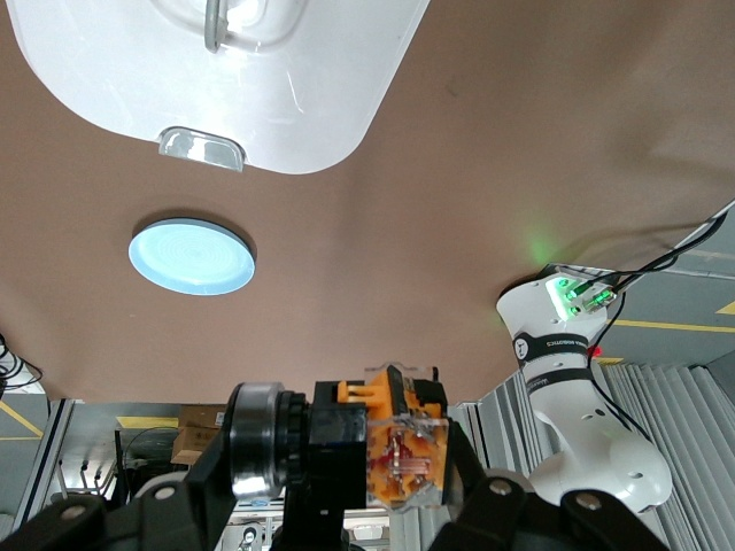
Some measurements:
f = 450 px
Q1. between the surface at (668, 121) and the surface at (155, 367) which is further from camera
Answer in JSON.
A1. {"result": "surface at (155, 367)"}

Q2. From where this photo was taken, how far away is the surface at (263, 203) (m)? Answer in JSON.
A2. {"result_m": 0.616}

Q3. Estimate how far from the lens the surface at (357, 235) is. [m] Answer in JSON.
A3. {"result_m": 0.688}

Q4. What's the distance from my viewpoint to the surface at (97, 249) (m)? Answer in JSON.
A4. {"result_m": 0.675}

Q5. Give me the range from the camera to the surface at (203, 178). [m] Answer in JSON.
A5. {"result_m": 0.572}

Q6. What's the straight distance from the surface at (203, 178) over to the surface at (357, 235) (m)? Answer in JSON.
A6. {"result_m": 0.236}

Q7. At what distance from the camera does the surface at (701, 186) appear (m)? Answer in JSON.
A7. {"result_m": 0.640}

